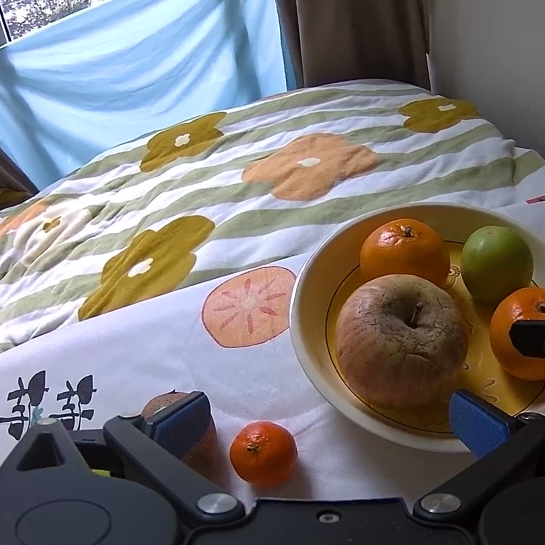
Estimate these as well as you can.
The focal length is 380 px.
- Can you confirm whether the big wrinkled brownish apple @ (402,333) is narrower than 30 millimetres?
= No.
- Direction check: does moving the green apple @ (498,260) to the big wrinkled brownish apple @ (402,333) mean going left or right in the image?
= left
